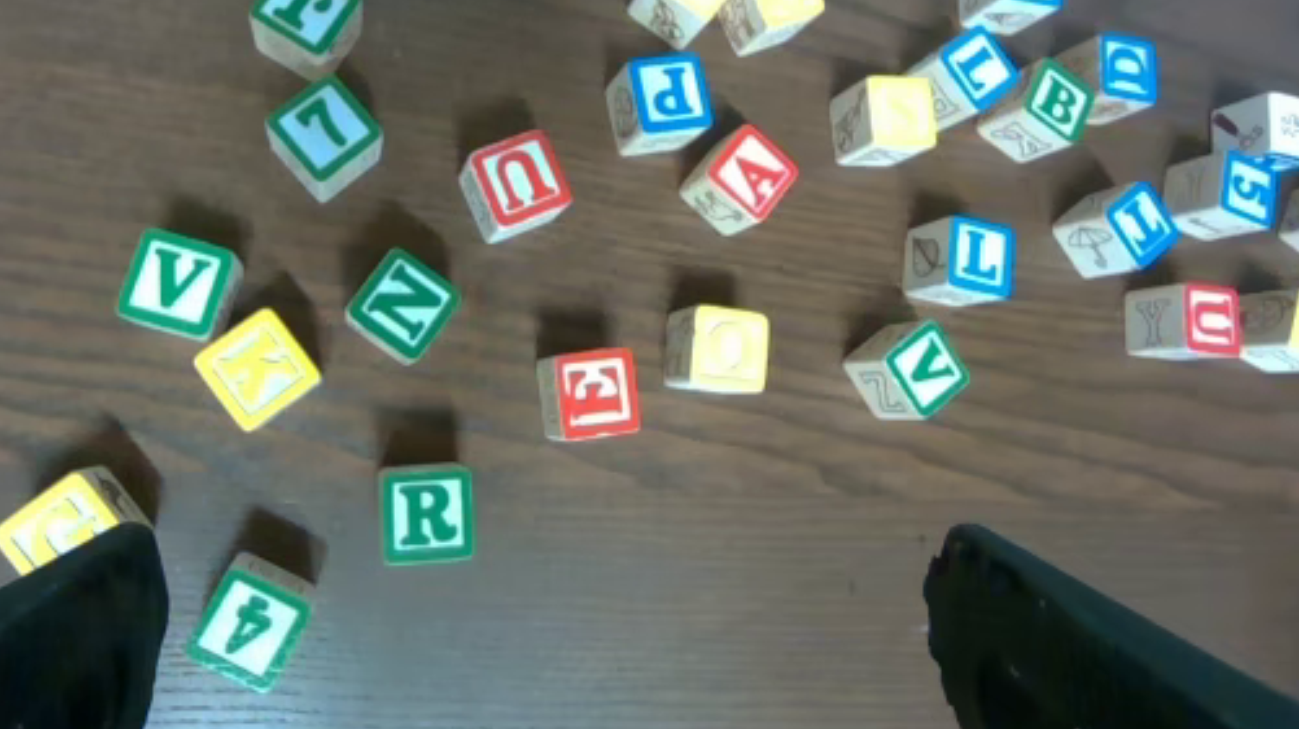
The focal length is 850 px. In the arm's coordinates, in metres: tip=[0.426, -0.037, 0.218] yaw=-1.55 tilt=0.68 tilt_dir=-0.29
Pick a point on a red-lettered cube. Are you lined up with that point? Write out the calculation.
Red-lettered cube: pixel (589, 380)
Where the gripper would land if lowered straight down: (395, 481)
Gap right in the picture ≈ 0.067 m
Gap up in the picture ≈ 0.036 m
Picture right, in the arm's axes = (cos(yaw), sin(yaw)) = (cos(-1.55), sin(-1.55)) = (0.021, -1.000)
Picture up, in the arm's axes = (-sin(yaw), cos(yaw)) = (1.000, 0.021)
Move = gap right · picture right + gap up · picture up = 0.067 · (0.021, -1.000) + 0.036 · (1.000, 0.021) = (0.037, -0.066) m
Target = tip + move = (0.426, -0.037) + (0.037, -0.066) = (0.463, -0.103) m
Length of the move = √(0.037² + (-0.066)²) = 0.076 m
Lined up (within 0.02 m)? 0.076 ≥ 0.02, so no
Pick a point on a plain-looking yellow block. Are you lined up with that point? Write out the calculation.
Plain-looking yellow block: pixel (86, 504)
Where the gripper would land if lowered straight down: (395, 481)
Gap right in the picture ≈ -0.094 m
Gap up in the picture ≈ -0.007 m
Picture right, in the arm's axes = (cos(yaw), sin(yaw)) = (cos(-1.55), sin(-1.55)) = (0.021, -1.000)
Picture up, in the arm's axes = (-sin(yaw), cos(yaw)) = (1.000, 0.021)
Move = gap right · picture right + gap up · picture up = -0.094 · (0.021, -1.000) + (-0.007) · (1.000, 0.021) = (-0.009, 0.094) m
Target = tip + move = (0.426, -0.037) + (-0.009, 0.094) = (0.417, 0.057) m
Length of the move = √((-0.009)² + 0.094²) = 0.094 m
Lined up (within 0.02 m)? 0.094 ≥ 0.02, so no
